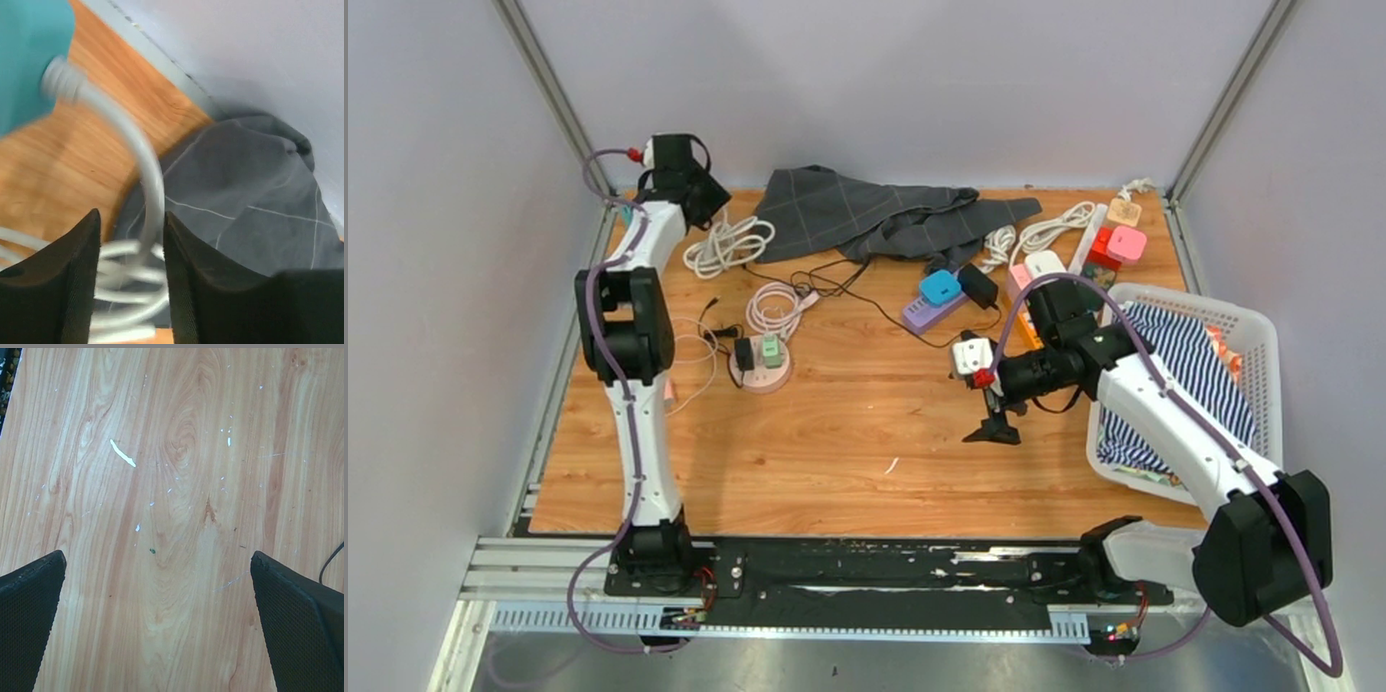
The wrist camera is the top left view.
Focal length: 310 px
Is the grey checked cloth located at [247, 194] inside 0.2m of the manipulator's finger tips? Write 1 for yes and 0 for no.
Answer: 1
